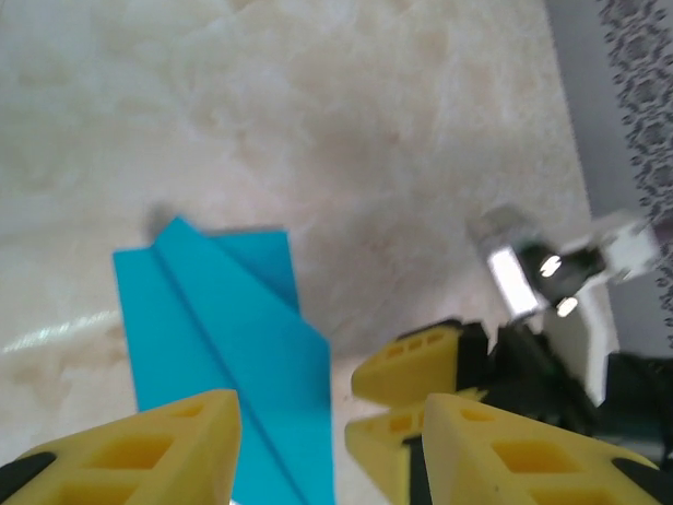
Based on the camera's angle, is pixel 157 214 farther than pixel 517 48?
No

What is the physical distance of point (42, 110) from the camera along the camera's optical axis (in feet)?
0.58

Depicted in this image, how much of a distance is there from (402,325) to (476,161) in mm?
189

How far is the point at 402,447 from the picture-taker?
6.05 inches

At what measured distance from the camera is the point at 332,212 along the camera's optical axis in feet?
0.92

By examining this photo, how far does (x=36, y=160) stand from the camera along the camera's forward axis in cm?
17.4

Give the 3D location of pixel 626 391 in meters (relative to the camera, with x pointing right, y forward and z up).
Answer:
(0.116, 0.171, -0.056)

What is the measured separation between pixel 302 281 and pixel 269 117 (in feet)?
0.33

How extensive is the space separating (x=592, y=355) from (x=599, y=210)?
58.3 centimetres

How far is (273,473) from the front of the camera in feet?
0.73

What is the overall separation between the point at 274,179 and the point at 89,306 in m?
0.12

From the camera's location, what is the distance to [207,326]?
0.21 m

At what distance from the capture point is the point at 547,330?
19.4cm

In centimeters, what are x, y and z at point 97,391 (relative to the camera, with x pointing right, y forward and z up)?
(-10.1, 17.9, -5.9)

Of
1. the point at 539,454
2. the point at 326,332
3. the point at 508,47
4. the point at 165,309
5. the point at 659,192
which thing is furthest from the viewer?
the point at 659,192

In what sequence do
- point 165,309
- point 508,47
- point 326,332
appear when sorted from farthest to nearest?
point 508,47
point 326,332
point 165,309

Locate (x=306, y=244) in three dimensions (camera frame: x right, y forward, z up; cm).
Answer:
(-1.8, 26.2, 0.5)

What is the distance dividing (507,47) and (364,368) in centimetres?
42.9

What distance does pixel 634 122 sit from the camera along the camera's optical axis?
23.96 inches

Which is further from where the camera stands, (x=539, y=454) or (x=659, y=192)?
(x=659, y=192)

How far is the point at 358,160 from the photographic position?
30.1 centimetres

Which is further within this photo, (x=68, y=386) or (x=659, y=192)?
(x=659, y=192)

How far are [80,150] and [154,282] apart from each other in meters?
0.07
